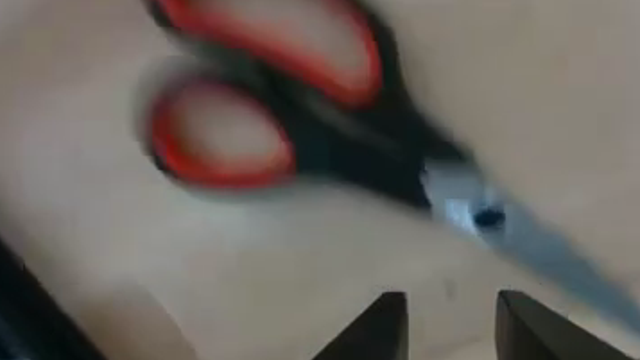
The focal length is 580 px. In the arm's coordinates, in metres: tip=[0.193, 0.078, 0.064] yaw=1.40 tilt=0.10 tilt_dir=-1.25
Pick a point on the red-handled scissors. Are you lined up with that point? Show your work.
Red-handled scissors: at (345, 119)
Going straight down, the gripper lands at: (456, 171)
Error right in the image ≈ -0.034 m
Error up in the image ≈ 0.017 m
Image right, in the arm's axes = (cos(yaw), sin(yaw)) = (cos(1.40), sin(1.40)) = (0.170, 0.985)
Image up, in the arm's axes = (-sin(yaw), cos(yaw)) = (-0.985, 0.170)
Move = error right * image right + error up * image up = -0.034 * (0.170, 0.985) + 0.017 * (-0.985, 0.170) = (-0.023, -0.031) m
Goal = tip + move = (0.193, 0.078) + (-0.023, -0.031) = (0.170, 0.047) m
Distance to move = sqrt((-0.023)^2 + (-0.031)^2) = 0.039 m
Lined up (within 0.02 m)? 0.039 >= 0.02, so no
